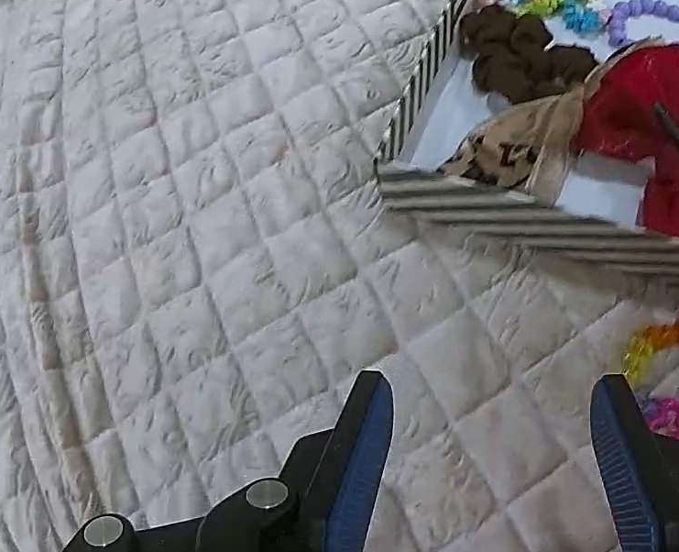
* **distance from camera to the spot at pixel 372,267:** 0.228 meters
* **lens-to-spot at pixel 611,444 distance:** 0.093 meters
* **the spot at pixel 349,369 camera range:** 0.210 meters
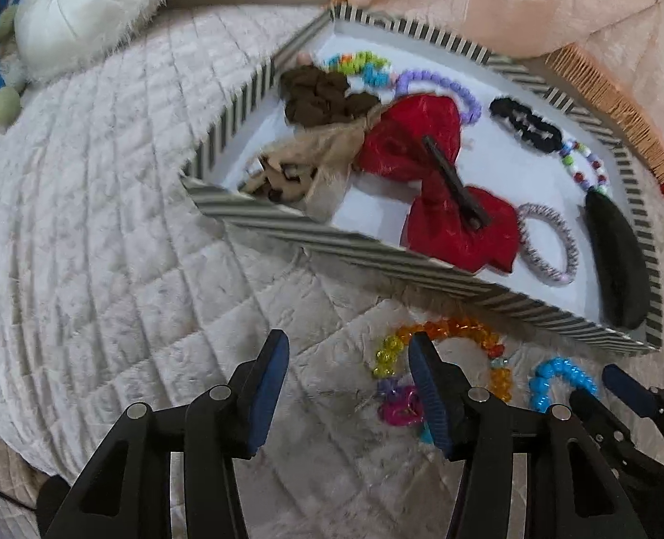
* **distance from camera to the spot at pixel 514,358:** 0.133 meters
* **lens-to-spot at pixel 108,171 distance:** 0.155 meters
* **the spot at pixel 356,353 camera range:** 0.129 meters
